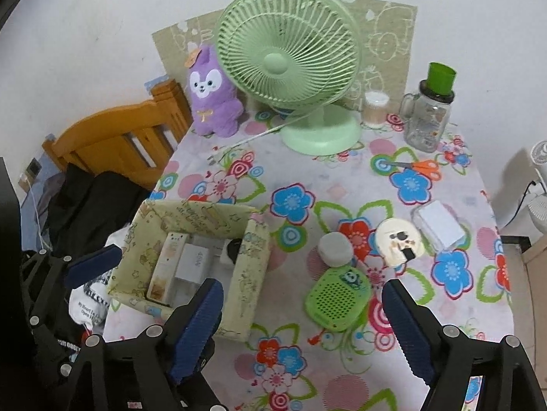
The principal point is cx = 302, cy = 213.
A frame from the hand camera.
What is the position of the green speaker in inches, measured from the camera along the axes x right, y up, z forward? 1.9, -4.1, 12.0
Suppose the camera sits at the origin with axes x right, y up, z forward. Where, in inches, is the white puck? 1.9, -1.7, 12.8
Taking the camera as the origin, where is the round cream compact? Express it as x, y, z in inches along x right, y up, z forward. 5.8, -1.5, 13.1
